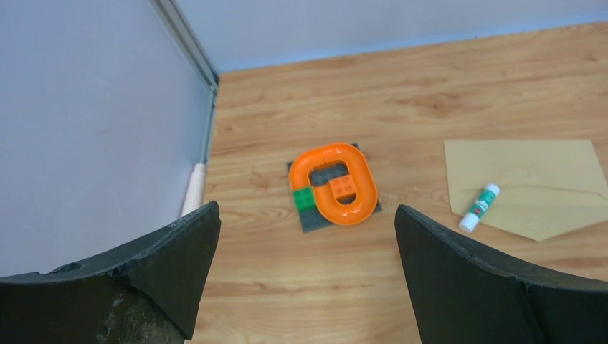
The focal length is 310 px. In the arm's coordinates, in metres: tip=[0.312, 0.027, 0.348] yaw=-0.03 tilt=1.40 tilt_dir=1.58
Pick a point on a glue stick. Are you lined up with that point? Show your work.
Glue stick: pixel (477, 209)
Going straight down, the gripper lands at: (349, 300)
Offset right in the image ≈ 0.193 m
Offset up in the image ≈ 0.117 m
Image right, in the arm's axes = (cos(yaw), sin(yaw)) = (cos(-0.03), sin(-0.03)) = (1.000, -0.030)
Image up, in the arm's axes = (-sin(yaw), cos(yaw)) = (0.030, 1.000)
Move = offset right * image right + offset up * image up = 0.193 * (1.000, -0.030) + 0.117 * (0.030, 1.000) = (0.197, 0.111) m
Target = tip + move = (0.312, 0.027) + (0.197, 0.111) = (0.509, 0.138) m
Length of the move = sqrt(0.197^2 + 0.111^2) = 0.226 m
Lined up (within 0.02 m)? 0.226 >= 0.02, so no
